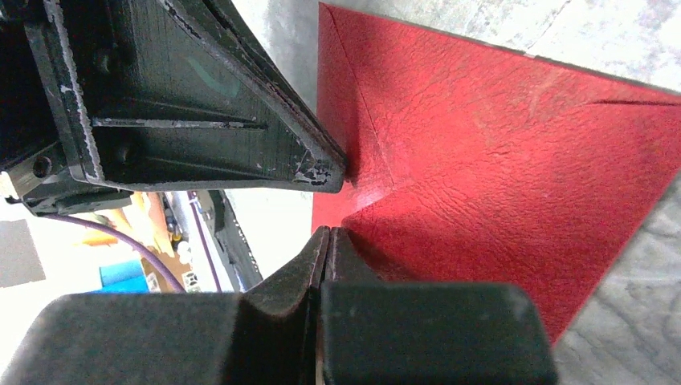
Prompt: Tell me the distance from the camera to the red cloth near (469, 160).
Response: 3.4 inches

